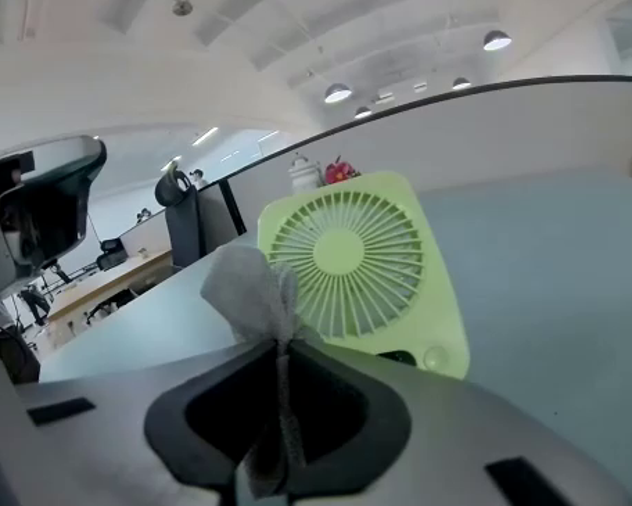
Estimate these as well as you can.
**Question:** What is the depth value of the spot at (478, 200)?
**Answer:** 0.38 m

**Question:** How far into the scene is the spot at (270, 104), counting from the camera?
**Answer:** 3.75 m

**Question:** How far away does the spot at (132, 85) sit from the point where this was shot?
**Answer:** 1.41 m

